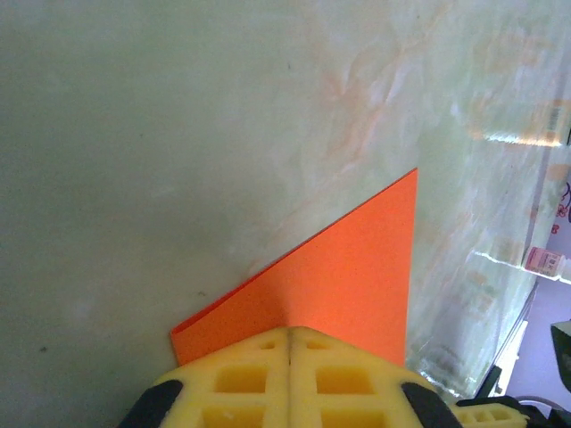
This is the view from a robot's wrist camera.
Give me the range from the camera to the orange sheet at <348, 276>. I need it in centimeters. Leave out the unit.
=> 11.0
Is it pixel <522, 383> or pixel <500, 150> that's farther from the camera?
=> pixel <522, 383>
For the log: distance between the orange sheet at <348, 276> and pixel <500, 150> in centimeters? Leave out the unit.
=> 14.6
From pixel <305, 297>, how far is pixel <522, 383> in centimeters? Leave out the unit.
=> 80.6
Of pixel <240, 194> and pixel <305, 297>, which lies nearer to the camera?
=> pixel <240, 194>
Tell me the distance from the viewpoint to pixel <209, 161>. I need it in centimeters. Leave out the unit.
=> 6.2
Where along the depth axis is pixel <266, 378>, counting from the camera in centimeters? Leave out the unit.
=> 6.7
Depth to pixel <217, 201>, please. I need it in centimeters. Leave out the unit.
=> 6.6
